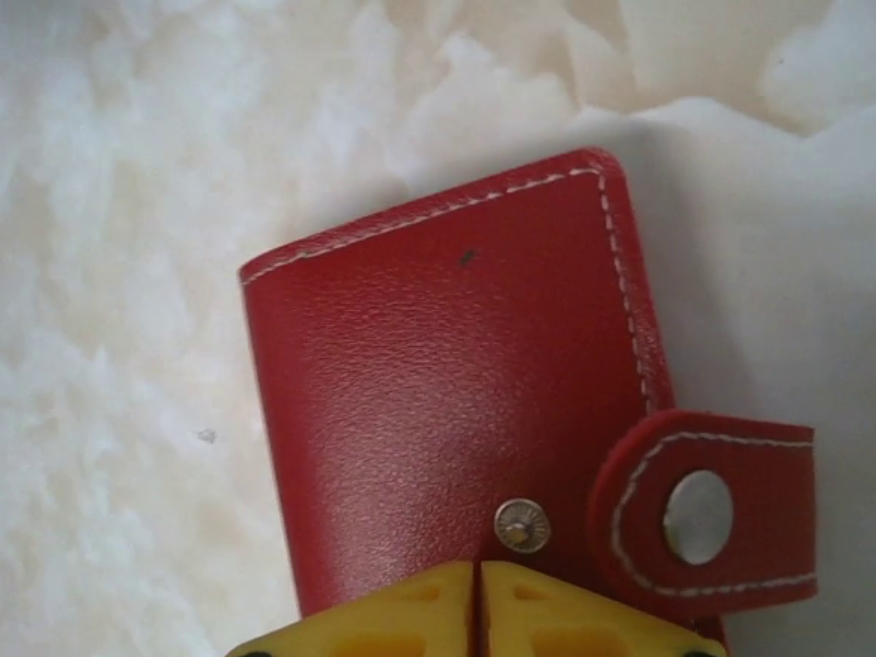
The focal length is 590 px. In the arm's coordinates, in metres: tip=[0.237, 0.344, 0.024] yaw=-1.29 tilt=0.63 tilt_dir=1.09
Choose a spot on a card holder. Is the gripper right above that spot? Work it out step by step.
Card holder: at (448, 378)
Going straight down, the gripper lands at: (518, 560)
Gap right in the picture ≈ -0.004 m
Gap up in the picture ≈ 0.033 m
Picture right, in the arm's axes = (cos(yaw), sin(yaw)) = (cos(-1.29), sin(-1.29)) = (0.277, -0.961)
Picture up, in the arm's axes = (-sin(yaw), cos(yaw)) = (0.961, 0.277)
Move = gap right * picture right + gap up * picture up = -0.004 * (0.277, -0.961) + 0.033 * (0.961, 0.277) = (0.031, 0.013) m
Target = tip + move = (0.237, 0.344) + (0.031, 0.013) = (0.268, 0.357) m
Distance to move = sqrt(0.031^2 + 0.013^2) = 0.034 m
Lined up (within 0.02 m)? 0.034 >= 0.02, so no
